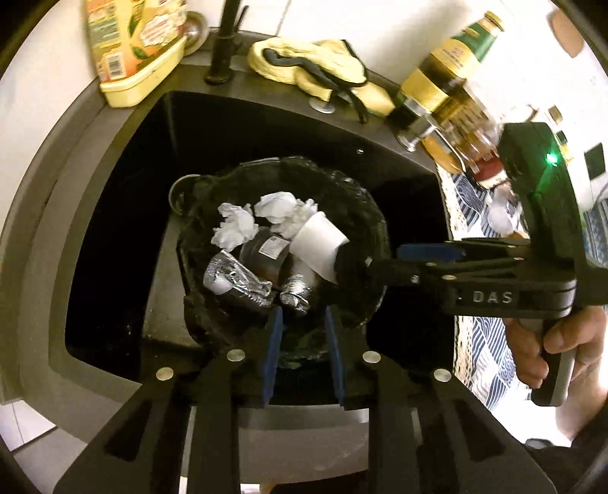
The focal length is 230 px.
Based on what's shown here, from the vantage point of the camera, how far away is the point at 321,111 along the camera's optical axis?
0.258 m

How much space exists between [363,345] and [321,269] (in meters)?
0.206

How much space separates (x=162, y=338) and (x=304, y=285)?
0.734 ft

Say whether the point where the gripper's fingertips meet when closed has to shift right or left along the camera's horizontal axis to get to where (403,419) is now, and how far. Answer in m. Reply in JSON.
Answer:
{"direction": "right", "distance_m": 0.028}

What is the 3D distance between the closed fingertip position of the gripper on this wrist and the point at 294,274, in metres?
0.181

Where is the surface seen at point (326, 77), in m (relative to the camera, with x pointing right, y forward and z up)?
(0.029, 0.244, 0.231)

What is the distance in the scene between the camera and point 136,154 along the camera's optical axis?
18.9 centimetres

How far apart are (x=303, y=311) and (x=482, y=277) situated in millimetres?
235

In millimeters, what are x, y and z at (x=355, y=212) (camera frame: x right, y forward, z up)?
(67, 302, 54)

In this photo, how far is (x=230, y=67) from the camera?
23.5cm

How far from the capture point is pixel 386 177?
33.1 cm

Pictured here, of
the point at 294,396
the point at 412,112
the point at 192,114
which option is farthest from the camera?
the point at 412,112

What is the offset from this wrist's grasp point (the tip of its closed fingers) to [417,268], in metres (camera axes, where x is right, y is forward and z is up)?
(0.071, 0.005, 0.026)

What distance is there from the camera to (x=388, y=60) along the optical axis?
25.9 centimetres

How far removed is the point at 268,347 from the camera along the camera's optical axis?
0.286 ft

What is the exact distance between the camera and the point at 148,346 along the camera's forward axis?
0.268 m

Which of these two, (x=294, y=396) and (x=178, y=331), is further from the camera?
(x=178, y=331)

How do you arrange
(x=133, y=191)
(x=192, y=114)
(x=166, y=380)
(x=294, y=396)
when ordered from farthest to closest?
1. (x=192, y=114)
2. (x=133, y=191)
3. (x=294, y=396)
4. (x=166, y=380)

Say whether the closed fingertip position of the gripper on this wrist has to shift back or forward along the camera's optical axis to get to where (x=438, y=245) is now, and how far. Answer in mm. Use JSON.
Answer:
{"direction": "forward", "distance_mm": 47}

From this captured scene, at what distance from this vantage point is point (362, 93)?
0.877ft

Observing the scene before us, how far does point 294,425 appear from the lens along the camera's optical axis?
14.9 cm

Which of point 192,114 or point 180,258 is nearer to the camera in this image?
point 180,258

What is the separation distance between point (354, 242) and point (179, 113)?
0.292 metres

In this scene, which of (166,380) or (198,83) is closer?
(166,380)

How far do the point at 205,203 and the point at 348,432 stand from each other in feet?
0.897

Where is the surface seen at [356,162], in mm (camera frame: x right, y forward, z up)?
(73, 311, 129)

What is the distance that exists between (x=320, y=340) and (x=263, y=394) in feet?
0.619
